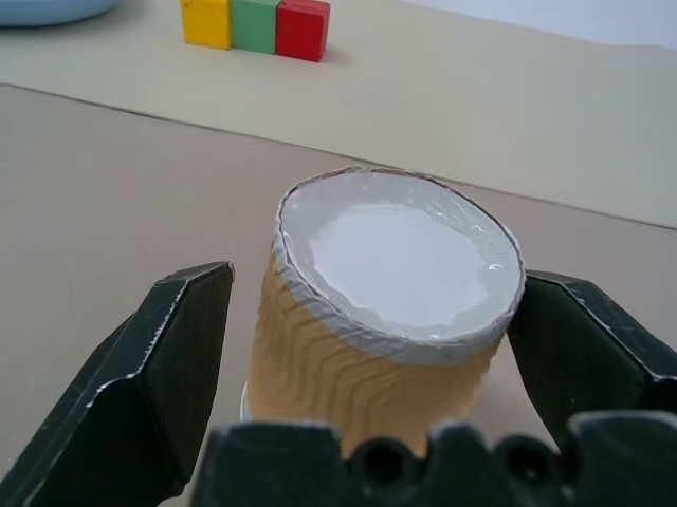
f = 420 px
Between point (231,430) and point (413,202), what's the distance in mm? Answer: Estimated: 69 millimeters.
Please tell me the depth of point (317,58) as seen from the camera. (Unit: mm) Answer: 381 millimeters or so.
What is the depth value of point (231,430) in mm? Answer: Close to 49 millimeters.
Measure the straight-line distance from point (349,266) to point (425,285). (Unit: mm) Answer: Roughly 15 millimeters in a straight line.
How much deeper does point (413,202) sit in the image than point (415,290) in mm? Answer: The gap is 22 millimeters.
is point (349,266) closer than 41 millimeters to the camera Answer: Nope.
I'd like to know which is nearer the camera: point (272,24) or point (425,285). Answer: That would be point (425,285).
